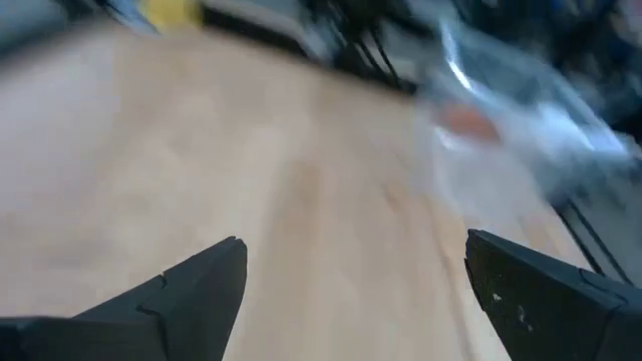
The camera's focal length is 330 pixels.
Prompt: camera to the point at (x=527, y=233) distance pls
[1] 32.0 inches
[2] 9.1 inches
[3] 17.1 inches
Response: [3]

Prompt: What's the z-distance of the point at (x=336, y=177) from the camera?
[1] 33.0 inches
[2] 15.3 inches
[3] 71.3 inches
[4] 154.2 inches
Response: [2]

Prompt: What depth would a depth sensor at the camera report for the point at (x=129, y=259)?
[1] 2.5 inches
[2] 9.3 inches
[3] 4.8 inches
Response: [2]

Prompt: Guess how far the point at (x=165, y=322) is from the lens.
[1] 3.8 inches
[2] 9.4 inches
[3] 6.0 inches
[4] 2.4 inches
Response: [4]

